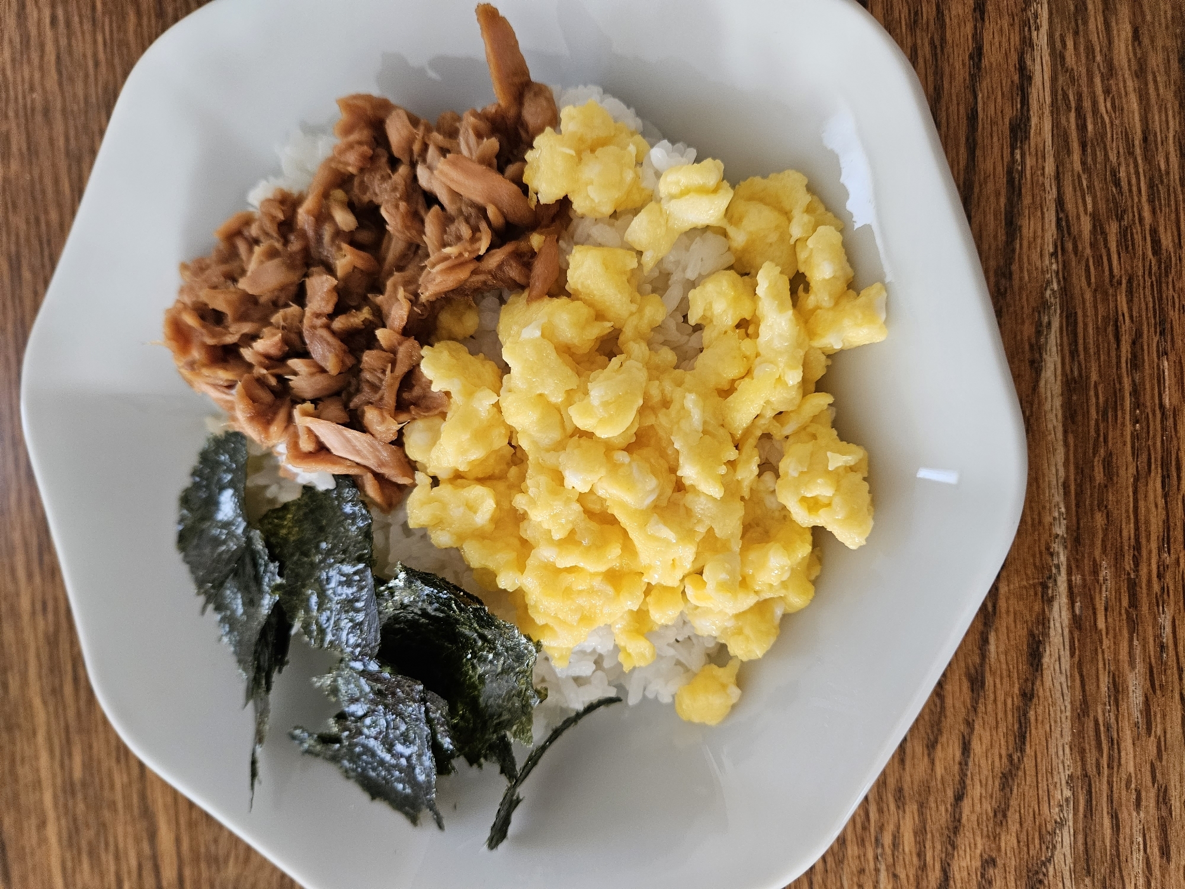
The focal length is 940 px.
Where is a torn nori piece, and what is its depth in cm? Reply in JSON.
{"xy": [233, 571], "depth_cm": 21.9}
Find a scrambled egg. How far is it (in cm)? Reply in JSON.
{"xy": [649, 429], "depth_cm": 20.1}
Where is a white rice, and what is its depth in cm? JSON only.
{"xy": [669, 333], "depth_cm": 21.1}
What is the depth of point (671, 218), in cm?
20.0
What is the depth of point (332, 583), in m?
0.209
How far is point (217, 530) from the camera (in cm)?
22.1
